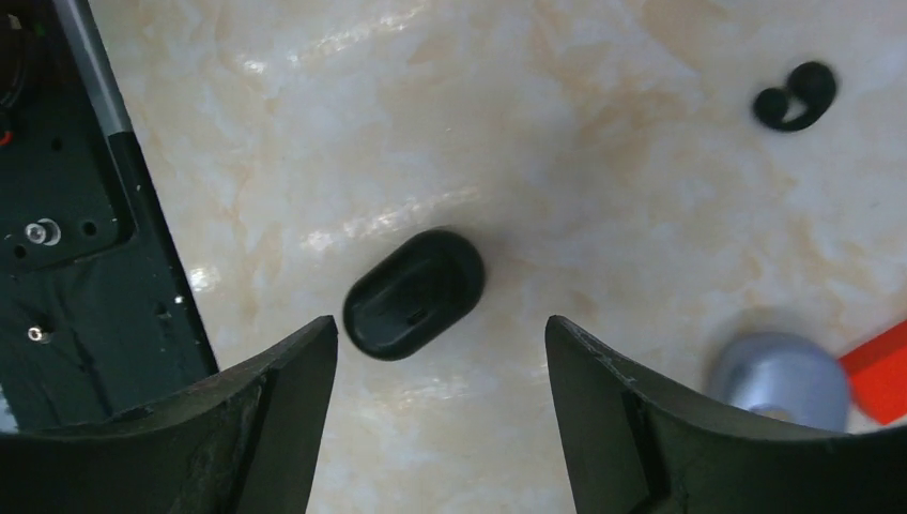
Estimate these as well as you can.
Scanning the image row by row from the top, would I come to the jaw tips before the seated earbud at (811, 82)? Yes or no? no
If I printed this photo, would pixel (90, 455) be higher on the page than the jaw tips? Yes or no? no
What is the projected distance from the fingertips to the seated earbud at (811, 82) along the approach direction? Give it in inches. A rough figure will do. about 3 inches
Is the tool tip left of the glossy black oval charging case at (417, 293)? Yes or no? no
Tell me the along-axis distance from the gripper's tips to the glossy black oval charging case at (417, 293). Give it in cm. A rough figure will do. about 3 centimeters
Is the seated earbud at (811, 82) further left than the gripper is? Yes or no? no
